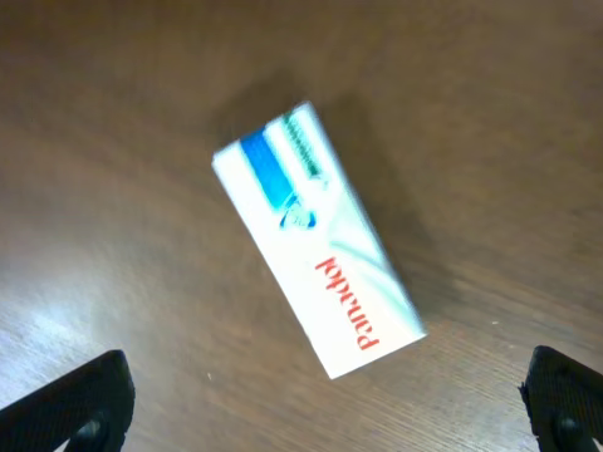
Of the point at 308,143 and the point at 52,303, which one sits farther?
the point at 52,303

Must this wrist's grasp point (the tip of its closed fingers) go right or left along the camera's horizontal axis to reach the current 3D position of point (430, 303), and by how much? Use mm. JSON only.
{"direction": "right", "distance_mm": 61}

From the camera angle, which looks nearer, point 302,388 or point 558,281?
point 558,281

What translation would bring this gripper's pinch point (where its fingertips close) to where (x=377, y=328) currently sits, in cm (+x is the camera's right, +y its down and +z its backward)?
(2.9, 1.4, -9.3)

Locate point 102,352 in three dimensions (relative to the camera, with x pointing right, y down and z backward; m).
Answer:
(-0.113, 0.072, -0.240)

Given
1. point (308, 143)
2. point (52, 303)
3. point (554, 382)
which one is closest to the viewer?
point (554, 382)

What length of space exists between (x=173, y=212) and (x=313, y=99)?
0.314 ft

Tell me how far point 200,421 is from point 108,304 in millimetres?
84

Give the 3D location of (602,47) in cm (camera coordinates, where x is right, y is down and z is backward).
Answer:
(14.5, -8.7, -18.5)

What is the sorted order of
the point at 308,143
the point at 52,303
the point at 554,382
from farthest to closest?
the point at 52,303 > the point at 308,143 > the point at 554,382

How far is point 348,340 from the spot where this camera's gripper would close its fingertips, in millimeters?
99

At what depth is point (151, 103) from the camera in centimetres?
22.3

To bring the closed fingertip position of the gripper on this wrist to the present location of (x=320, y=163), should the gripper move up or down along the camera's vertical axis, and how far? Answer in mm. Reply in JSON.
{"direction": "up", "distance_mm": 62}

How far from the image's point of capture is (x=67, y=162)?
23.3 centimetres

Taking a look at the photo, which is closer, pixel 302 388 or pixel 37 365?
pixel 302 388

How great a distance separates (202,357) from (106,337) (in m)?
0.057

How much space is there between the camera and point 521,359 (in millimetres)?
204

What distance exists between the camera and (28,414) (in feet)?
0.226

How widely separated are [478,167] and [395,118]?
0.049 metres

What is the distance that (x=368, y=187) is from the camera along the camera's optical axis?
20.9 cm

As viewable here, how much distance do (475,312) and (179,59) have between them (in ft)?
0.668

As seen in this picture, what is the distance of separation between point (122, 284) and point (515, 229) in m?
0.213

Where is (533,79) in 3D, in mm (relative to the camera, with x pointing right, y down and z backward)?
(114, -72, -191)

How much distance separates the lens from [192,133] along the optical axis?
0.221 m

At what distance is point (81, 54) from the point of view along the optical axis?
22.7cm

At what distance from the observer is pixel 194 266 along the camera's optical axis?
0.227 meters

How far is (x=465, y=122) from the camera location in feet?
0.650
